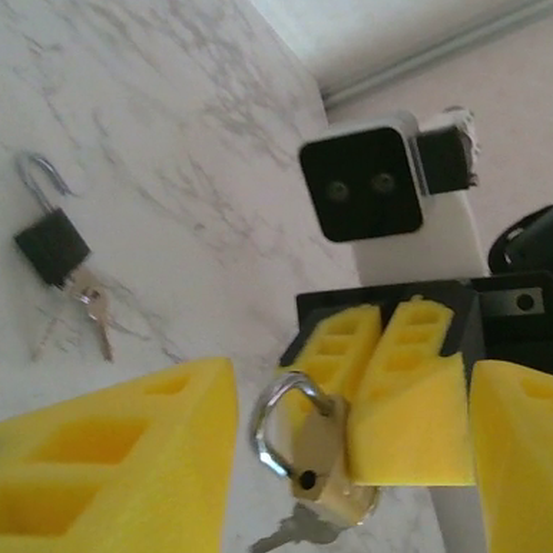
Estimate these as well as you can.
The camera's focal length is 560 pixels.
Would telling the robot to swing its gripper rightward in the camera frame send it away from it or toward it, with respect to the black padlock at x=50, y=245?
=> away from it
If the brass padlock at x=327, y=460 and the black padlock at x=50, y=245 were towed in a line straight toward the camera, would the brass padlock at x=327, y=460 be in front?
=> yes
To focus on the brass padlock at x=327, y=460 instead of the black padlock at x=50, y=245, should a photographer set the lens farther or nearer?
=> nearer
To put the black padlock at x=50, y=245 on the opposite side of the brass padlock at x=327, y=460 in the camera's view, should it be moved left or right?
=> right
